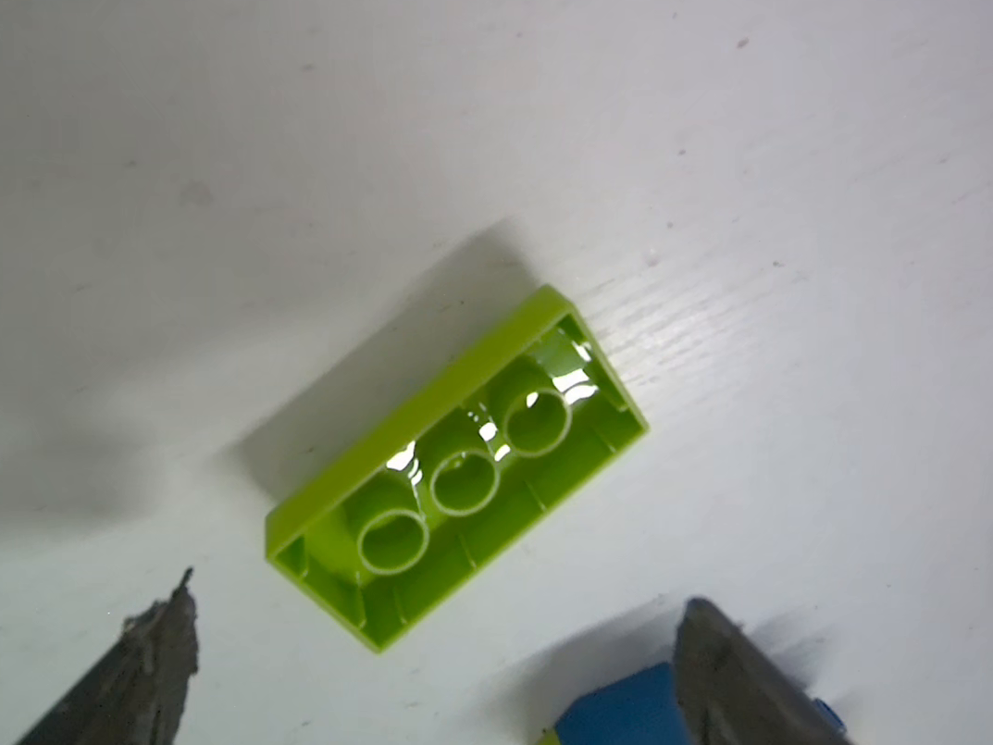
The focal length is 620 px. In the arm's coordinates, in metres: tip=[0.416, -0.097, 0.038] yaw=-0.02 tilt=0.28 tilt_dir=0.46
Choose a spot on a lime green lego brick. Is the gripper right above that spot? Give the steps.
Lime green lego brick: pixel (456, 471)
Going straight down, the gripper lands at: (409, 541)
Offset right in the picture ≈ 0.011 m
Offset up in the picture ≈ 0.010 m
Picture right, in the arm's axes = (cos(yaw), sin(yaw)) = (cos(-0.02), sin(-0.02)) = (1.000, -0.020)
Picture up, in the arm's axes = (-sin(yaw), cos(yaw)) = (0.020, 1.000)
Move = offset right × picture right + offset up × picture up = 0.011 × (1.000, -0.020) + 0.010 × (0.020, 1.000) = (0.011, 0.010) m
Goal = tip + move = (0.416, -0.097) + (0.011, 0.010) = (0.427, -0.087) m
Distance to move = √(0.011² + 0.010²) = 0.015 m
Lined up (within 0.02 m)? 0.015 < 0.02, so yes
